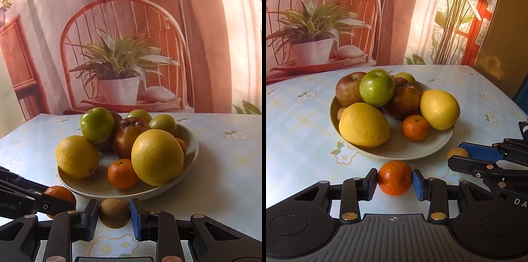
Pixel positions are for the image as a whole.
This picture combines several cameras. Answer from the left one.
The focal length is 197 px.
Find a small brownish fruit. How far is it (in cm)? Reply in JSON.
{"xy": [114, 213], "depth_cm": 12.6}
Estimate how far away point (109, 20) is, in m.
0.449
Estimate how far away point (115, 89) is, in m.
0.573
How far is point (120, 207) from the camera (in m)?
0.129
